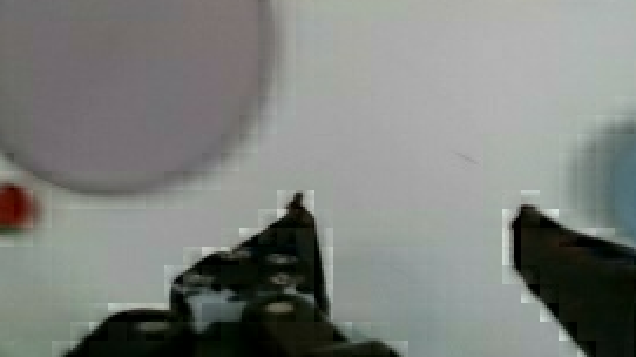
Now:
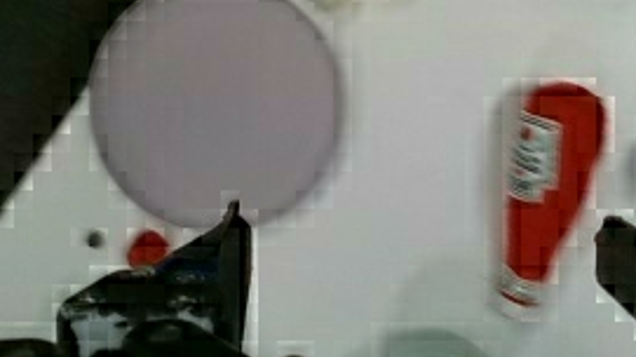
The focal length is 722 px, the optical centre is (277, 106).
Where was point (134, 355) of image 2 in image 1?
on the gripper
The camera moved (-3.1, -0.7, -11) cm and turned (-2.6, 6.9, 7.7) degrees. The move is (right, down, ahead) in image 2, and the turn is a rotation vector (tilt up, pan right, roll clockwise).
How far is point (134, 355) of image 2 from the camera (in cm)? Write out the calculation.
Match in image 1: it moves with the camera, so can't triangulate
Estimated depth ≈ 9.7 cm
